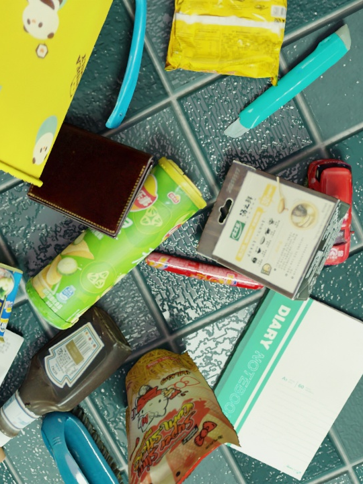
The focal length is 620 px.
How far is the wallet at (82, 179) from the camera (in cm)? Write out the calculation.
Opposite edges: (48, 155), (135, 197)
Physical span across the view: about 10.3 cm
Span in pixels = sqrt((135 - 48)^2 + (197 - 155)^2) = 97 px
Depth = focal length * physical span / span in pixels = 620 * 10.3 / 97 = 65.8 cm
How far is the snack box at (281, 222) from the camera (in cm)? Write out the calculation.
Opposite edges: (214, 202), (327, 255)
Physical span across the view: about 13.6 cm
Span in pixels = sqrt((327 - 214)^2 + (255 - 202)^2) = 125 px
Depth = focal length * physical span / span in pixels = 620 * 13.6 / 125 = 67.5 cm
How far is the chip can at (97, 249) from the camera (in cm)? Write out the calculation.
Opposite edges: (38, 314), (188, 177)
Physical span across the view: about 22.5 cm
Span in pixels = sqrt((188 - 38)^2 + (314 - 177)^2) = 203 px
Depth = focal length * physical span / span in pixels = 620 * 22.5 / 203 = 68.7 cm
